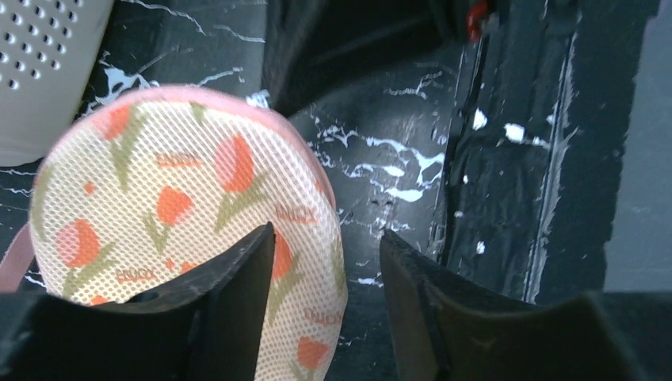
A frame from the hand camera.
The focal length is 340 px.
[INFO] fingertips to the white perforated plastic basket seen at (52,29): 19.4 cm
[INFO] lateral gap from the jaws to the pink strap: Left by 20.4 cm
